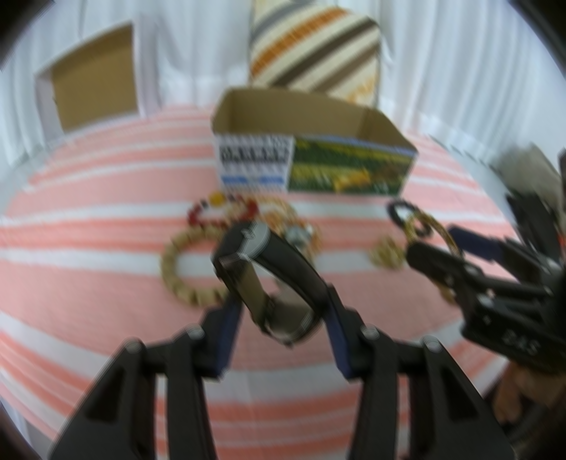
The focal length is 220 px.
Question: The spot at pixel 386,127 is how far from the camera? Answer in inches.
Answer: 12.9

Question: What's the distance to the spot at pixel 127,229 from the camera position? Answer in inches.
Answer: 8.1

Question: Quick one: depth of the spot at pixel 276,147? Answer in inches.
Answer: 8.8

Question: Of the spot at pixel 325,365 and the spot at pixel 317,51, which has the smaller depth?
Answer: spot at pixel 325,365

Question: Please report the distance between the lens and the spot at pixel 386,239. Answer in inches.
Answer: 9.4

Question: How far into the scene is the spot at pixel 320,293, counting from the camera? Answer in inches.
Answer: 3.6

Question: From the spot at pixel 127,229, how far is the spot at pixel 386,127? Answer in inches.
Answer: 16.9

